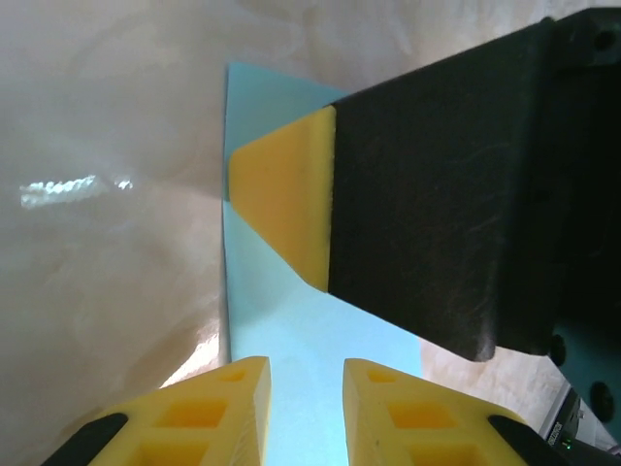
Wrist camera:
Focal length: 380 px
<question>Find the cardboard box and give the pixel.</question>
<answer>not in the image</answer>
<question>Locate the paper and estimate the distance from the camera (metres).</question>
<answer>[291, 320], 0.122 metres</answer>
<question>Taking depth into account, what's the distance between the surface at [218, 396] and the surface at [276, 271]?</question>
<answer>0.049 metres</answer>
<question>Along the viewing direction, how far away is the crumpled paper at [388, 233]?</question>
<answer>crumpled paper not visible</answer>
